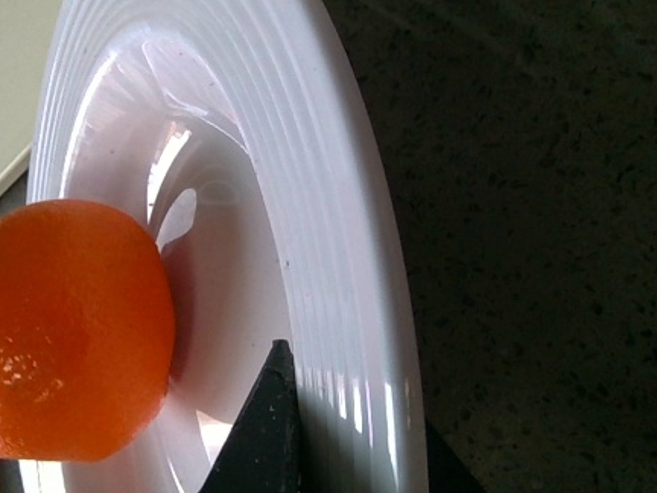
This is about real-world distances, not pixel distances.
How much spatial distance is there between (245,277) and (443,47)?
7.3cm

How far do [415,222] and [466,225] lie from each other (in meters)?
0.012

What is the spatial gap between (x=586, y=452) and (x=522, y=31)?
8.8cm

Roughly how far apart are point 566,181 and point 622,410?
1.80 inches

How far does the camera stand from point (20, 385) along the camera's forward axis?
13.2 centimetres

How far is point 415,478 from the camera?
0.065 m

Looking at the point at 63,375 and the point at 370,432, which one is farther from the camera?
the point at 63,375

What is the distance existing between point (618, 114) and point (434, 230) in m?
0.044

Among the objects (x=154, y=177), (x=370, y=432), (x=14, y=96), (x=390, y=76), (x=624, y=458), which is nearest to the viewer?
(x=370, y=432)

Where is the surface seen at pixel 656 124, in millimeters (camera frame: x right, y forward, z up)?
(62, 119, 23)

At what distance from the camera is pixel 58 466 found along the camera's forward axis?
0.612 ft

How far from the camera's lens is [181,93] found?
0.490 ft

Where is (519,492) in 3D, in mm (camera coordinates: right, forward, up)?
(40, 135, -52)

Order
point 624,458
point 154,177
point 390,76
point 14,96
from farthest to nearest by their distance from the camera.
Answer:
point 14,96 > point 154,177 > point 390,76 > point 624,458

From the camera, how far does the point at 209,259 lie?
161 millimetres

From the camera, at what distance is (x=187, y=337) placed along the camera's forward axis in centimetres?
16.6

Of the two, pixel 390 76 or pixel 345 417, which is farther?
pixel 390 76

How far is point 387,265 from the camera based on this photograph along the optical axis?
63 millimetres

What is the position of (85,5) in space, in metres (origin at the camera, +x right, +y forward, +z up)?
(-0.063, 0.149, 0.063)

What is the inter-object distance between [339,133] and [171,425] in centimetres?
13.3

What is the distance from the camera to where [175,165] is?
0.550ft

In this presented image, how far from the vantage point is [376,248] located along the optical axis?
0.063m

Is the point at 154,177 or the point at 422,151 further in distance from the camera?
the point at 154,177
